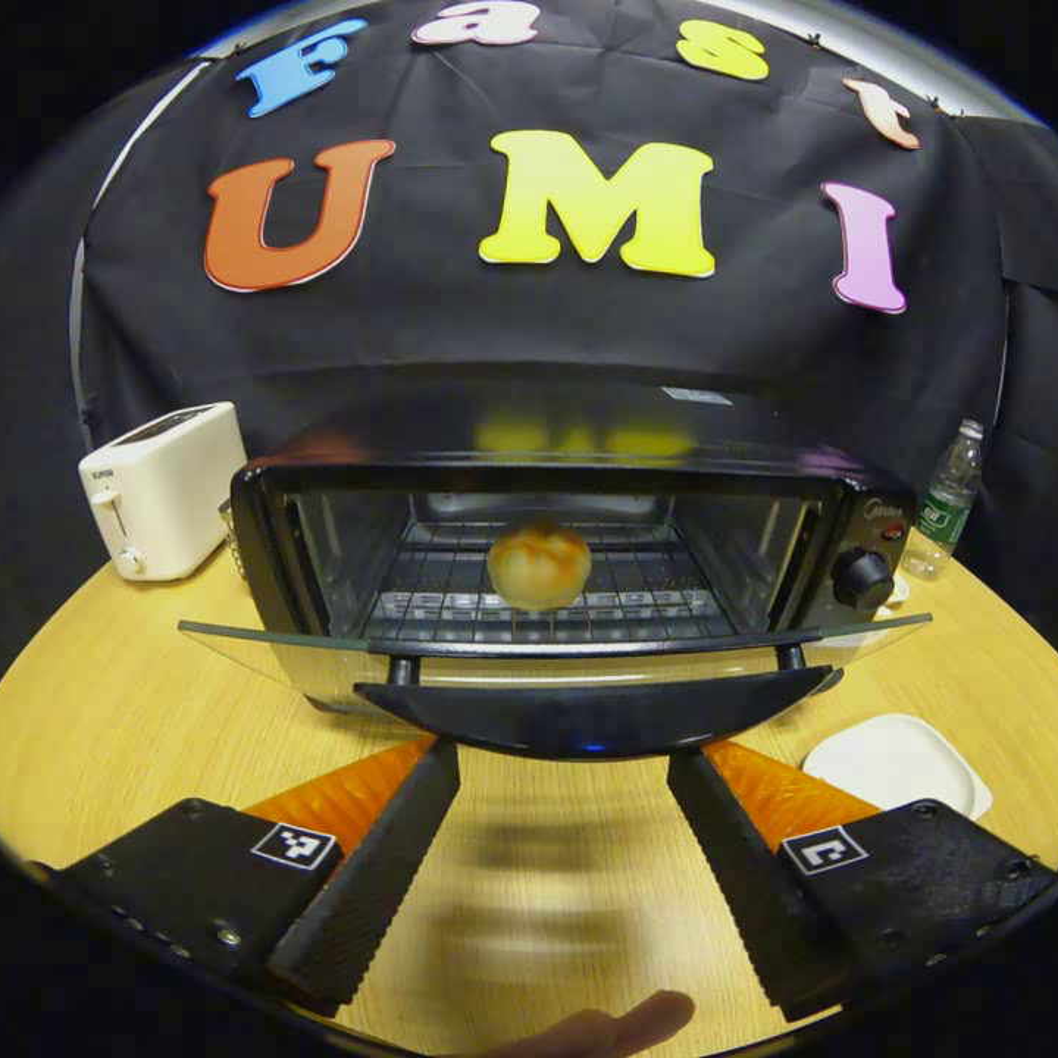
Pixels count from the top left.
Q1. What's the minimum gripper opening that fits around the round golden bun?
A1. Roughly 0.061 m

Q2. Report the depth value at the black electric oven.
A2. Roughly 0.171 m

